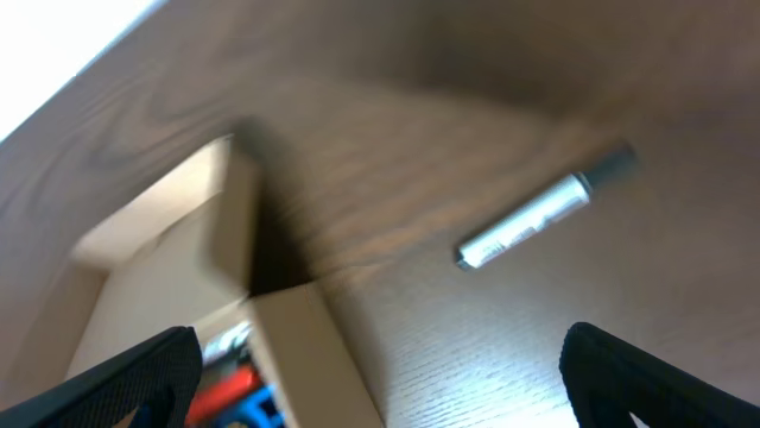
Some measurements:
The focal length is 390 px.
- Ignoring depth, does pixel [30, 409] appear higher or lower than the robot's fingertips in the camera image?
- lower
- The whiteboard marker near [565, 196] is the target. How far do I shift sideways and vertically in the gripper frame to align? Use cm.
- 13.5 cm right; 3.3 cm down
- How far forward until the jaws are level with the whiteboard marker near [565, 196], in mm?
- 185 mm
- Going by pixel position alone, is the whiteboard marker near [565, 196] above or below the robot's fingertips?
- above
